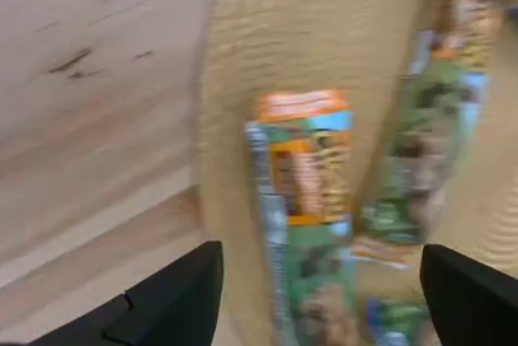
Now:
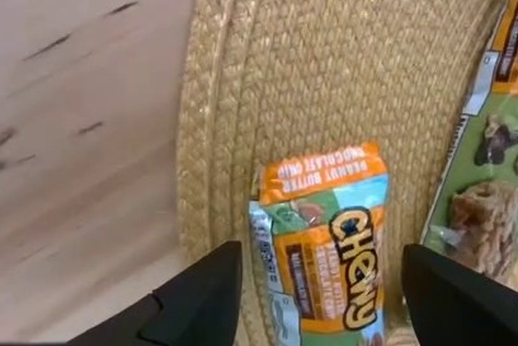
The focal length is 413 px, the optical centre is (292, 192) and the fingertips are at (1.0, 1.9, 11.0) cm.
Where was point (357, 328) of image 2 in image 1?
[328, 223]
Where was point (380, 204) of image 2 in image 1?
[345, 129]
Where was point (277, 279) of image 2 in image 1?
[269, 181]
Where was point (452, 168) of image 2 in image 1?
[400, 113]
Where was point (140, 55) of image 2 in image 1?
[181, 3]
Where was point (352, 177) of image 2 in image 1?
[324, 110]
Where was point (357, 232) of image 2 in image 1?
[329, 146]
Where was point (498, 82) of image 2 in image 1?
[433, 50]
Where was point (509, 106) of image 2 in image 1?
[441, 67]
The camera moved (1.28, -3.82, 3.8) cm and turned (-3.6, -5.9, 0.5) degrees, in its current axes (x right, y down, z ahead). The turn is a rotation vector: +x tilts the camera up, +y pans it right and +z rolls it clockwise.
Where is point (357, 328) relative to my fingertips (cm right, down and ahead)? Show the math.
Match in image 1: (328, 223)
Lens distortion: small
Corrected for the turn = (328, 223) rotated by (3.6, 5.9, -0.5) degrees = (371, 197)
Parallax in y = 197 - 328 = -131 px
Pixels from centre = 197 - 192 = 5 px
Depth = (focal length · move down - pixels from centre · move ahead) / parallax = (413 · (-3.82) - 5 · 3.8) / (-131) = (-1577.66 - 19) / (-131) = -1596.66 / (-131) = 12.2 cm
Right of the camera = (x - centre x) · depth / focal length = (357 - 292) · 12.2 / 413 = 1.9 cm
Down from the camera = (y - centre y) · depth / focal length = (328 - 192) · 12.2 / 413 = 4.0 cm
From the fingertips = (right, down, depth) - fingertips = (1.9, 4.0, 12.2) - (1.0, 1.9, 11.0) = (0.9, 2.1, 1.2) cm
Between the fingers? no
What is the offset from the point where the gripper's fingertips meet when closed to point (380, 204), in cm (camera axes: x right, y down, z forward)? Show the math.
Match in image 1: (345, 129)
Lens distortion: small
Corrected for the turn = (345, 129) rotated by (3.6, 5.9, -0.5) degrees = (389, 100)
Parallax in y = 100 - 204 = -104 px
Pixels from centre = 100 - 192 = -92 px
Depth = (focal length · move down - pixels from centre · move ahead) / parallax = (413 · (-3.82) - (-92) · 3.8) / (-104) = (-1577.66 - (-349.6)) / (-104) = -1228.06 / (-104) = 11.8 cm
Right of the camera = (x - centre x) · depth / focal length = (380 - 292) · 11.8 / 413 = 2.5 cm
Down from the camera = (y - centre y) · depth / focal length = (204 - 192) · 11.8 / 413 = 0.3 cm
From the fingertips = (right, down, depth) - fingertips = (2.5, 0.3, 11.8) - (1.0, 1.9, 11.0) = (1.5, -1.6, 0.8) cm
Between the fingers? maybe
